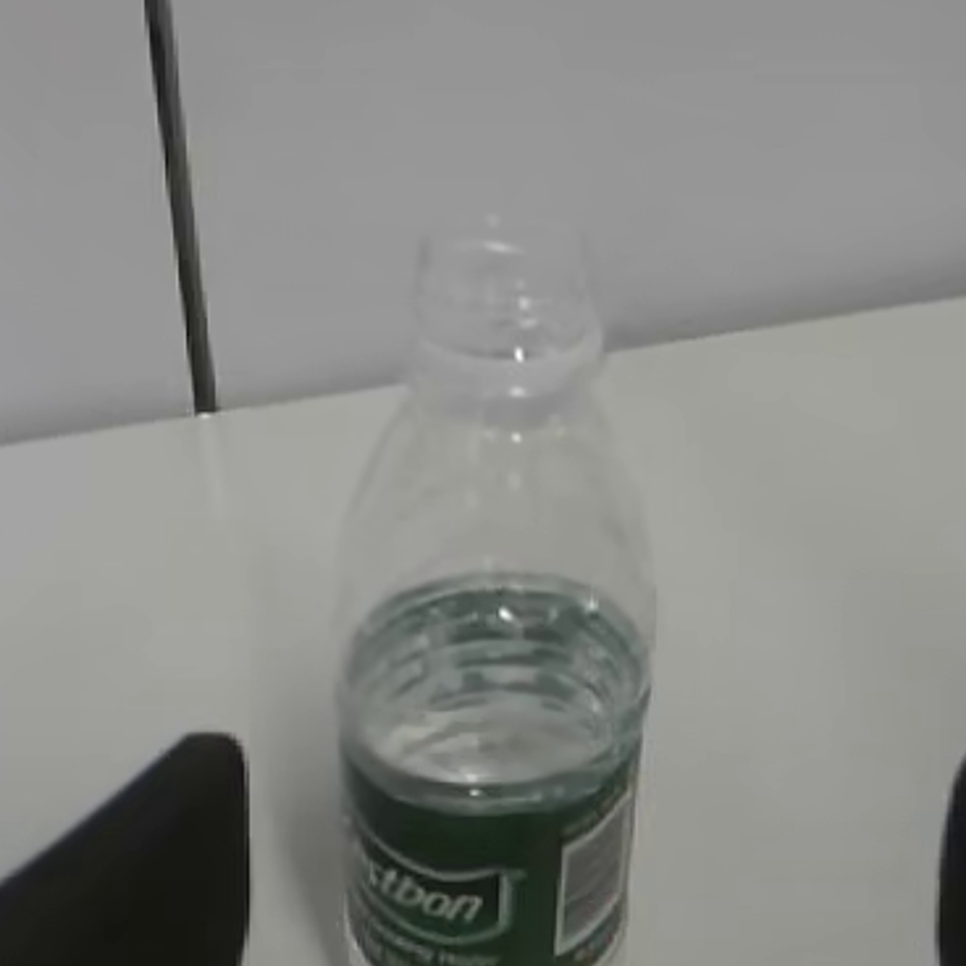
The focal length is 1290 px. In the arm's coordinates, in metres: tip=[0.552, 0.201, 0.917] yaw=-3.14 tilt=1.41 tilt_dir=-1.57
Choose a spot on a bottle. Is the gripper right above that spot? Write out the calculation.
Bottle: at (494, 555)
Going straight down, the gripper lands: below the picture
Gap right in the picture: about -0.018 m
Gap up in the picture: about 0.086 m
Picture right, in the arm's axes = (cos(yaw), sin(yaw)) = (cos(-3.14), sin(-3.14)) = (-1.000, -0.002)
Picture up, in the arm's axes = (-sin(yaw), cos(yaw)) = (0.002, -1.000)
Move = gap right * picture right + gap up * picture up = -0.018 * (-1.000, -0.002) + 0.086 * (0.002, -1.000) = (0.018, -0.086) m
Goal = tip + move = (0.552, 0.201) + (0.018, -0.086) = (0.570, 0.115) m
Length of the move = sqrt(0.018^2 + (-0.086)^2) = 0.088 m
Lined up (within 0.02 m)? 0.088 >= 0.02, so no
